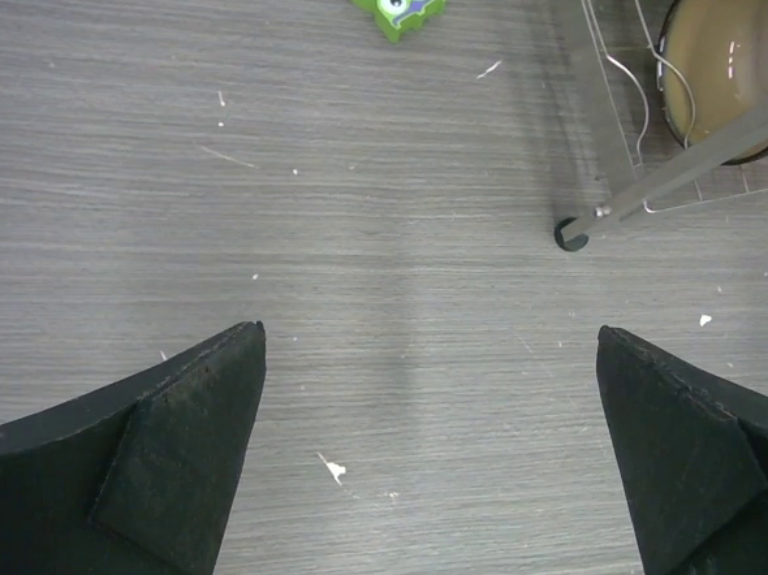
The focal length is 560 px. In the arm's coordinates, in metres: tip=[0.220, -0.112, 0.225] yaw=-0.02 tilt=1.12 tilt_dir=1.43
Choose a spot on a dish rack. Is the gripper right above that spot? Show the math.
Dish rack: pixel (663, 178)
Spot straight below the gripper: (352, 378)
Error right in the picture ≈ 0.135 m
Error up in the picture ≈ 0.093 m
Picture right, in the arm's axes = (cos(yaw), sin(yaw)) = (cos(-0.02), sin(-0.02)) = (1.000, -0.020)
Picture up, in the arm's axes = (-sin(yaw), cos(yaw)) = (0.020, 1.000)
Move = error right * picture right + error up * picture up = 0.135 * (1.000, -0.020) + 0.093 * (0.020, 1.000) = (0.137, 0.090) m
New position = tip + move = (0.220, -0.112) + (0.137, 0.090) = (0.357, -0.022) m
Distance to move = sqrt(0.137^2 + 0.090^2) = 0.164 m
Lined up (within 0.02 m)? 0.164 >= 0.02, so no
